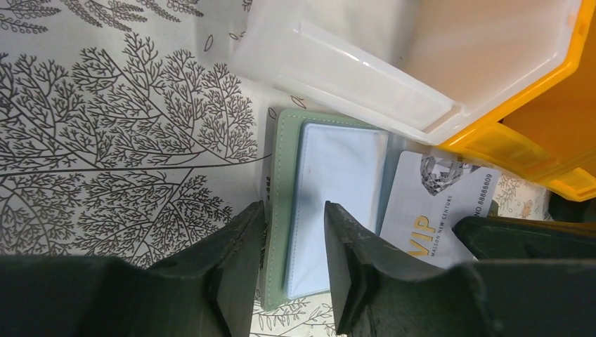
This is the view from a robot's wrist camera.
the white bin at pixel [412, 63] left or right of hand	right
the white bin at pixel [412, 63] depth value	18.0 cm
